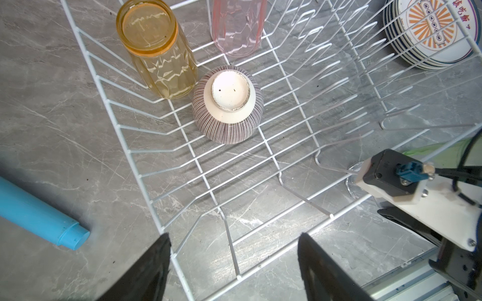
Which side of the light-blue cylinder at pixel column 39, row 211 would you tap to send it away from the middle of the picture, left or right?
Right.

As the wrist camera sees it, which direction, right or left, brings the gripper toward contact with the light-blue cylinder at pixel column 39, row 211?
Left.

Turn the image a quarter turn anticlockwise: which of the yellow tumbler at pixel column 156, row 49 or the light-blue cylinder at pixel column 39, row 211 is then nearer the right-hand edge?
The light-blue cylinder.

